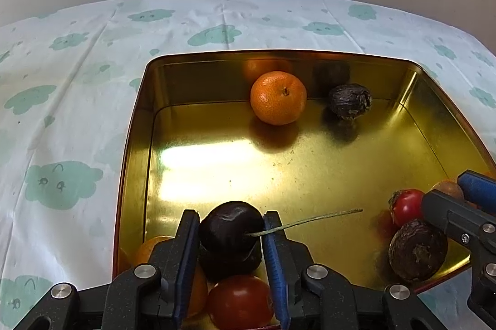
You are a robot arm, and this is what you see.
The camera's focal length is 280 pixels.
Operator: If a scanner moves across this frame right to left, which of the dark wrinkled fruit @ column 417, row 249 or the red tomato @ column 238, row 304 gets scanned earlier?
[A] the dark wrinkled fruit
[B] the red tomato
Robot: [A] the dark wrinkled fruit
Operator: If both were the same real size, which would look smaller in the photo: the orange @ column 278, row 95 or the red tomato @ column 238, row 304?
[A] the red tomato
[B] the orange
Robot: [B] the orange
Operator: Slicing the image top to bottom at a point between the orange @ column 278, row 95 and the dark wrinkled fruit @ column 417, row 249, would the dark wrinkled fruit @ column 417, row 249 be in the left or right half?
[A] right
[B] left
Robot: [A] right
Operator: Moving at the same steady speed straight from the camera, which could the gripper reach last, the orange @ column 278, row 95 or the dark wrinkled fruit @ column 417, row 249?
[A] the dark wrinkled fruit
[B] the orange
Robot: [B] the orange
